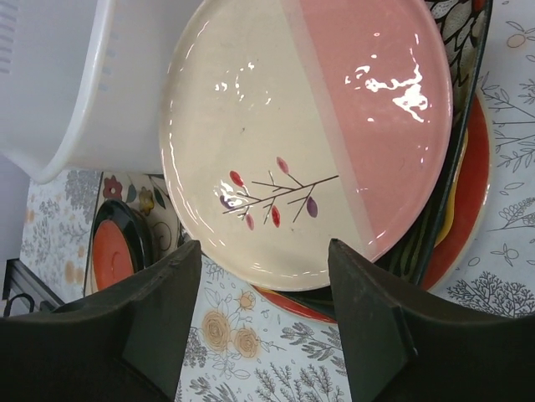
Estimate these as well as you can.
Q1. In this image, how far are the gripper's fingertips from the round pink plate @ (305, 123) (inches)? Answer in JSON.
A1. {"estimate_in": 3.5}

